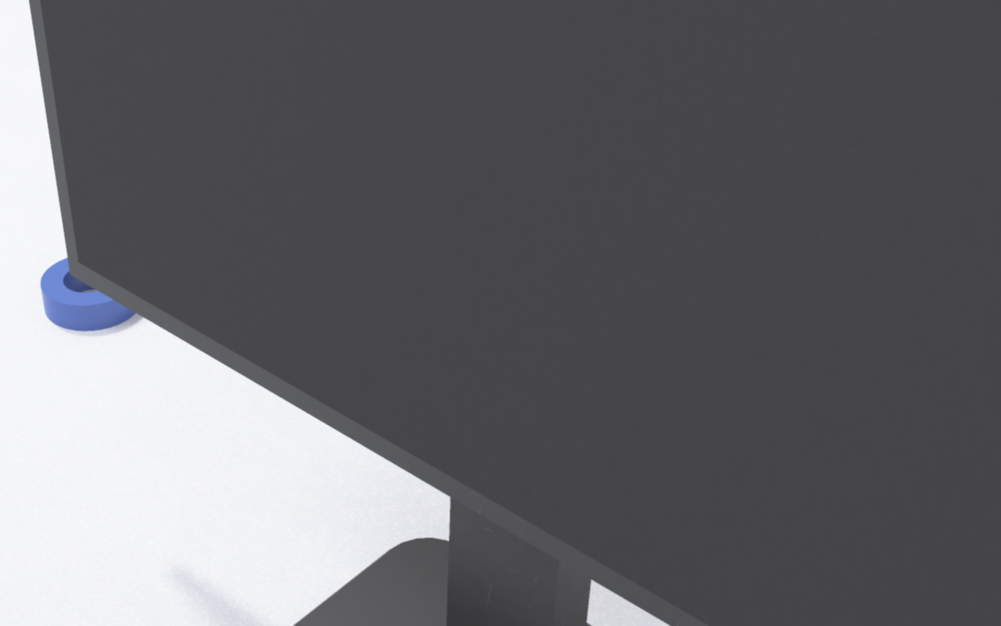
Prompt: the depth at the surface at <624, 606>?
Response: The estimated depth of the surface at <624, 606> from the camera is 72.5 cm.

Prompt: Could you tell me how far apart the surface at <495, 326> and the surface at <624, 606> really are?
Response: A string stretched from the surface at <495, 326> to the surface at <624, 606> would measure 25.9 cm.

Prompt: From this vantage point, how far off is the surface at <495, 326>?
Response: Looking through the camera, the surface at <495, 326> is about 51.6 cm away.

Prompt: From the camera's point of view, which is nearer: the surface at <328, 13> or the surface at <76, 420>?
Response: Looking at the surface at <328, 13> and the surface at <76, 420>, what sits nearer the lens is the surface at <328, 13>.

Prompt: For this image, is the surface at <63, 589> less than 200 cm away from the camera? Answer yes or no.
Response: yes

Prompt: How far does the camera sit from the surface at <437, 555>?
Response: As far as I can tell, the surface at <437, 555> is 73.4 cm from the camera.

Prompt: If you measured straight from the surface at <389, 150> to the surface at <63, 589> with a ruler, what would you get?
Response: Measured point to point, the surface at <389, 150> and the surface at <63, 589> are 33.1 cm apart.

